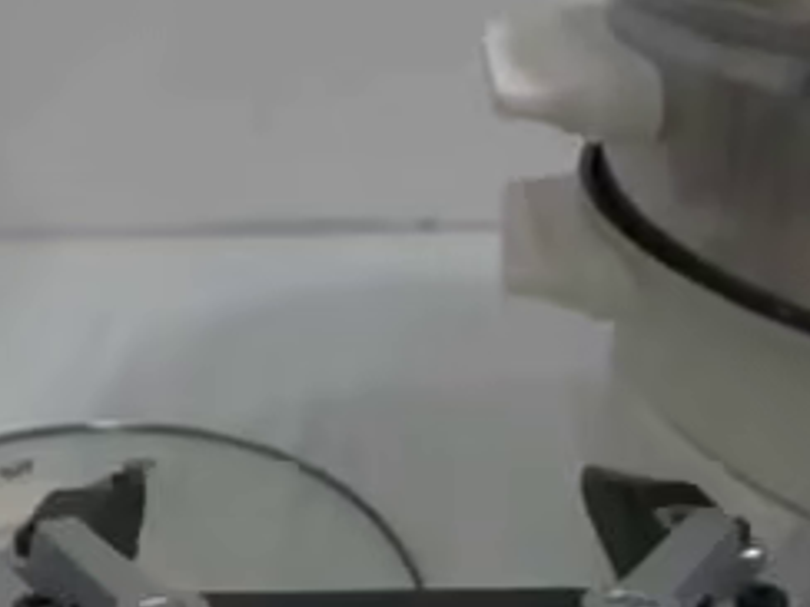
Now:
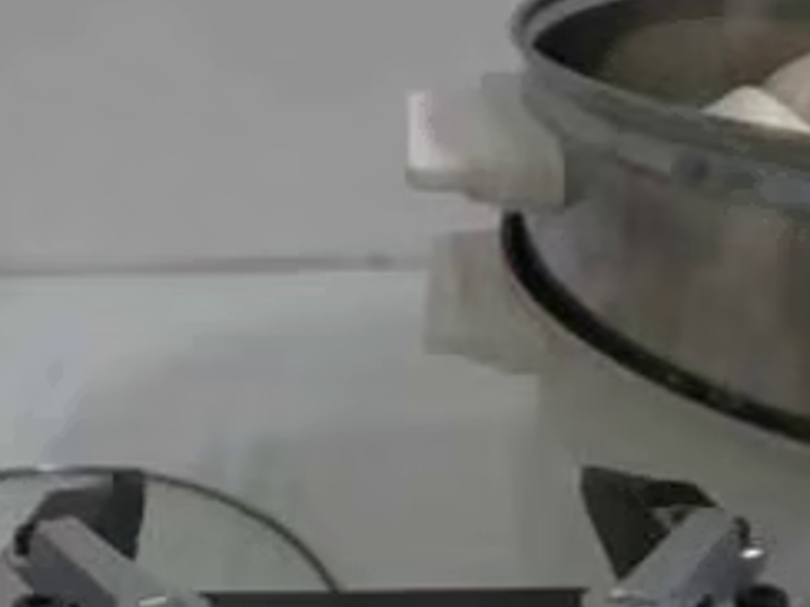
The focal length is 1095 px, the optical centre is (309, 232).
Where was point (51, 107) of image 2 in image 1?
[95, 63]
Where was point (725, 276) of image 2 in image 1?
out of view
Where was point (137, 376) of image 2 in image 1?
[186, 333]
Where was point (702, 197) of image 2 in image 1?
out of view
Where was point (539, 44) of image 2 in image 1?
out of view
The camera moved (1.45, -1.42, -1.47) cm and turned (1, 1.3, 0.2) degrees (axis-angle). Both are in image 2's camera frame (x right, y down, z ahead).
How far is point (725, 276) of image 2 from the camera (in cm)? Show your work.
Same point in image 1: out of view, so can't triangulate
Depth by eye: about 25.9 cm
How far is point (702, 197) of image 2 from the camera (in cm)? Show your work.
Same point in image 1: out of view, so can't triangulate
Depth by eye: about 25.7 cm
